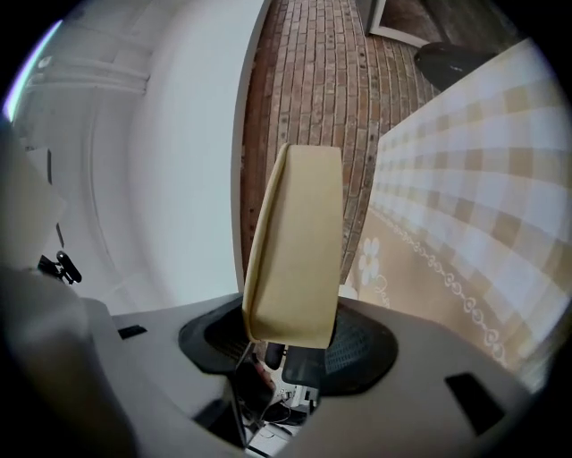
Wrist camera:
How far is the surface at 244,258 from me, looking through this camera, in cm? Answer: Around 101.6 centimeters
How far is the surface at 212,151 from me, looking through this camera, in cm? Answer: Around 65.9 centimeters
How far is the surface at 261,150 from me, looking through this camera, in cm? Answer: Around 72.8 centimeters
How far is the surface at 195,152 from me, looking through this camera, in cm? Answer: Around 68.9 centimeters
How far is the surface at 325,176 from me, looking through this camera, in cm? Answer: Around 9.6 centimeters
